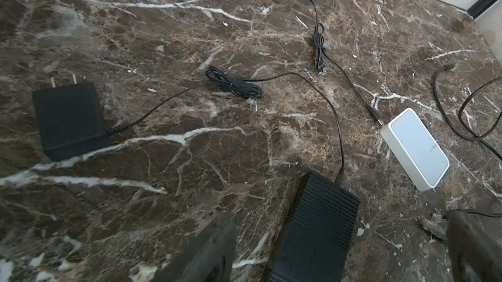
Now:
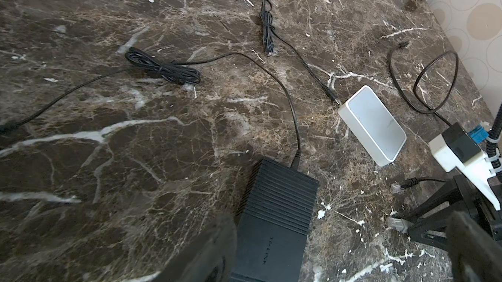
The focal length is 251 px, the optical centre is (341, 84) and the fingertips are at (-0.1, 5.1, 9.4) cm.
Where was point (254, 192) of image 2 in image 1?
[301, 203]
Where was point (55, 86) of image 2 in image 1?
[154, 96]
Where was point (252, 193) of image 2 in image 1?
[300, 203]
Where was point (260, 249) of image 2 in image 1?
[305, 257]
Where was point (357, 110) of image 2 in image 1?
[399, 132]
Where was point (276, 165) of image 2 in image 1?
[321, 179]
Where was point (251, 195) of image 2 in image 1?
[299, 205]
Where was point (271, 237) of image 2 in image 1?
[315, 247]
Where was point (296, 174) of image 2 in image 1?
[339, 190]
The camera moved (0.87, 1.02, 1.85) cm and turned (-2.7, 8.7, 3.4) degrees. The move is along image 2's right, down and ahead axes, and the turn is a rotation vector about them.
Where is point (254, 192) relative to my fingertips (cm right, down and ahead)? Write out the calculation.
Match in image 1: (301, 203)
Lens distortion: small
With the camera's turn undone = (301, 203) rotated by (2.7, -8.7, -3.4) degrees = (269, 196)
Shift in x = 269 - 254 = 15 px
Pixels from centre = 269 - 341 = -72 px
Depth = (focal length * move right - pixels from centre * move ahead) / shift = (251 * 0.87 - (-72) * 1.85) / 15 = (218.37 - (-133.2)) / 15 = 351.57 / 15 = 23.4 cm
Right of the camera ≈ -8.1 cm
Down from the camera ≈ 9.4 cm
Offset = (right, down, depth) - fingertips = (-8.1, 9.4, 23.4) - (-0.1, 5.1, 9.4) = (-8.0, 4.3, 14.0) cm
Is that point where the fingertips would close? no
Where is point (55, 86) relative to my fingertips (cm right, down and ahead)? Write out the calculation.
Match in image 1: (154, 96)
Lens distortion: small
With the camera's turn undone = (154, 96) rotated by (2.7, -8.7, -3.4) degrees = (88, 99)
Shift in x = 88 - 55 = 33 px
Pixels from centre = 88 - 341 = -253 px
Depth = (focal length * move right - pixels from centre * move ahead) / shift = (251 * 0.87 - (-253) * 1.85) / 33 = (218.37 - (-468.05)) / 33 = 686.42 / 33 = 20.8 cm
Right of the camera = (x - centre x) * depth / focal length = (55 - 341) * 20.8 / 251 = -23.7 cm
Down from the camera = (y - centre y) * depth / focal length = (86 - 84) * 20.8 / 251 = 0.2 cm
Offset = (right, down, depth) - fingertips = (-23.7, 0.2, 20.8) - (-0.1, 5.1, 9.4) = (-23.6, -4.9, 11.4) cm
Is that point where the fingertips would close? no
